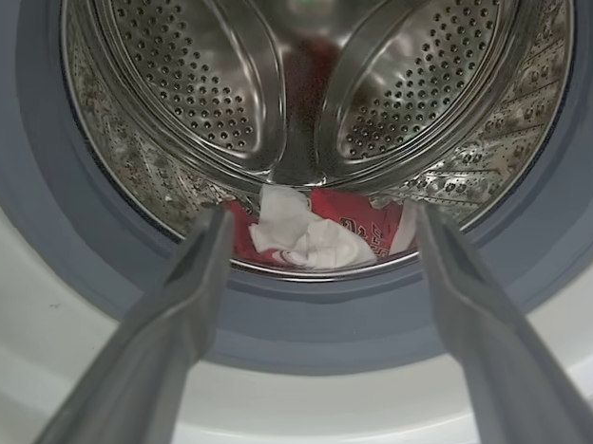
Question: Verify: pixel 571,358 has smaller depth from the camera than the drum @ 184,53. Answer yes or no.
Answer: yes

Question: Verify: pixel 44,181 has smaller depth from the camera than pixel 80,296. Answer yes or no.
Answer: yes

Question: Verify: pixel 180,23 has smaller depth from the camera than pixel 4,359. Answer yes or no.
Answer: no

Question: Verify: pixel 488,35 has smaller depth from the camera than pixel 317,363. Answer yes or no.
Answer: no

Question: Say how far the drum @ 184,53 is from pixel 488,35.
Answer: about 38.5 centimeters

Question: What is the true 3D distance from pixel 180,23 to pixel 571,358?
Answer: about 53.6 centimeters

